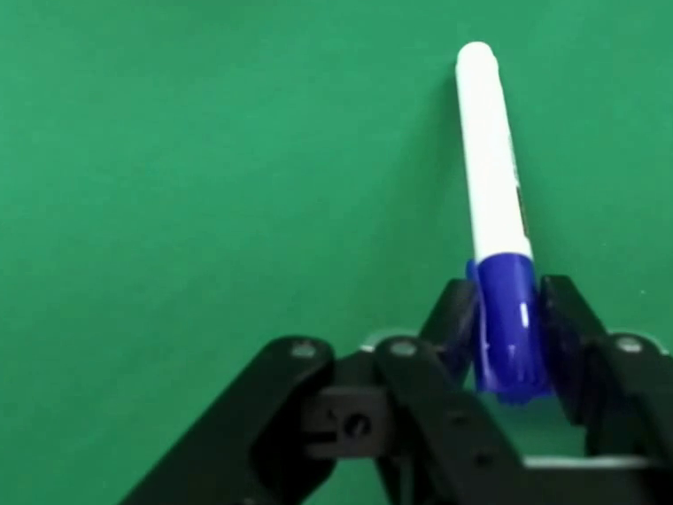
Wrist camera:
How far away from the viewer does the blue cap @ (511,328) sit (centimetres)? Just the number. 15.2
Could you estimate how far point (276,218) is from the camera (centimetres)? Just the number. 23.4
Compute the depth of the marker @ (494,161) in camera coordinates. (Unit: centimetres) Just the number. 18.9
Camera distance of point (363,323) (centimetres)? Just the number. 22.2
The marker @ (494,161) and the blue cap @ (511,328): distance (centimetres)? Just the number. 5.8
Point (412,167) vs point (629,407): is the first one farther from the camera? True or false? True.
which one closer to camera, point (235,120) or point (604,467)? point (604,467)
